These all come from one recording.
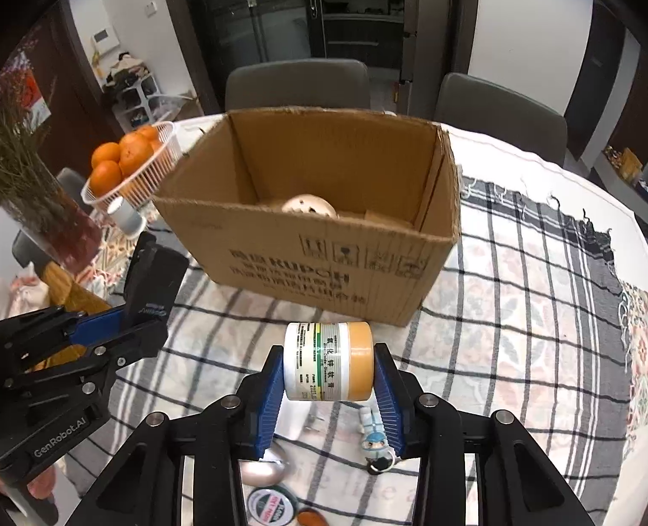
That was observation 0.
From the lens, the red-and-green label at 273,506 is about 6.2 inches away.
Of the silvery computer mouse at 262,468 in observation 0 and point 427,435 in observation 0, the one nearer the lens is point 427,435 in observation 0.
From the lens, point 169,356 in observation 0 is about 10.3 inches away.
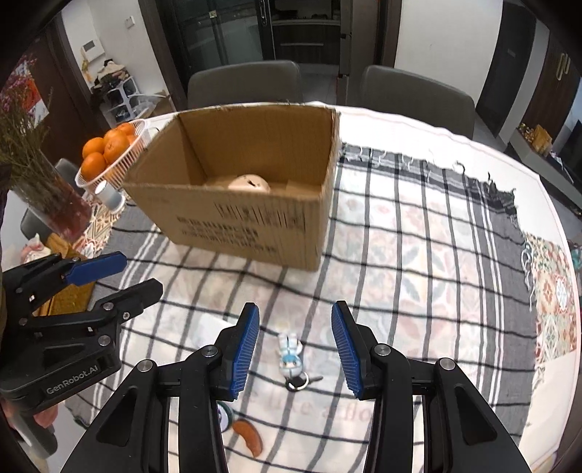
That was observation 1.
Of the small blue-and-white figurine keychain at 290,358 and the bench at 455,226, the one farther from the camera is the bench.
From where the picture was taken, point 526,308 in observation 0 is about 9.9 inches away.
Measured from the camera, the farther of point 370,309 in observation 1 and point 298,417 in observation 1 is point 370,309 in observation 1.
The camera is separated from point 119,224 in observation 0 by 13.4 inches.
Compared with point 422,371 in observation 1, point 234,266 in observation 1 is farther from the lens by 9.4 inches.
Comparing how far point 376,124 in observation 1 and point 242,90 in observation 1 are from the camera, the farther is point 242,90 in observation 1.
